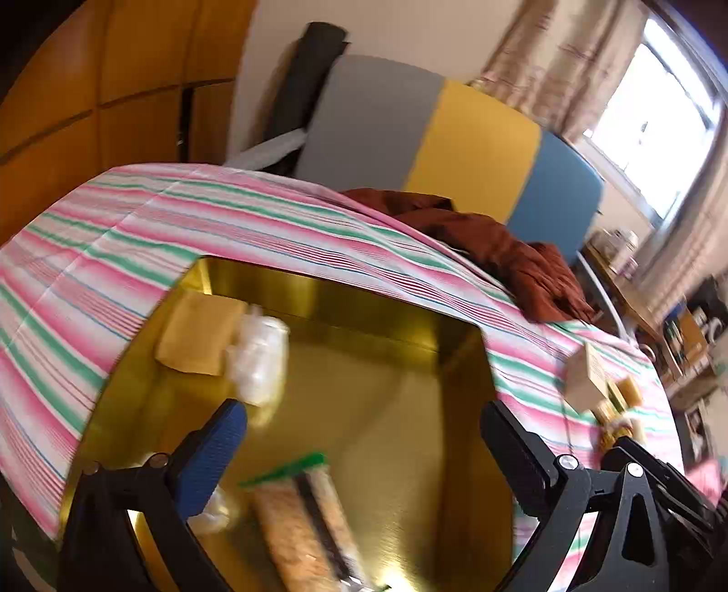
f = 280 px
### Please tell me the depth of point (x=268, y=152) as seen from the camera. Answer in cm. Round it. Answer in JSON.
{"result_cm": 61}

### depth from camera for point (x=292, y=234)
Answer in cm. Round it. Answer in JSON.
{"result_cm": 36}

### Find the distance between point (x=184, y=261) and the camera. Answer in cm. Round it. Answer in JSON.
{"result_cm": 27}

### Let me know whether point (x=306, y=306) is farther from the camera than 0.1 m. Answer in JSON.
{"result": true}

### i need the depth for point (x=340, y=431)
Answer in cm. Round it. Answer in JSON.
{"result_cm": 20}

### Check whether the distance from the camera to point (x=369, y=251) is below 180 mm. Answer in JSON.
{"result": false}

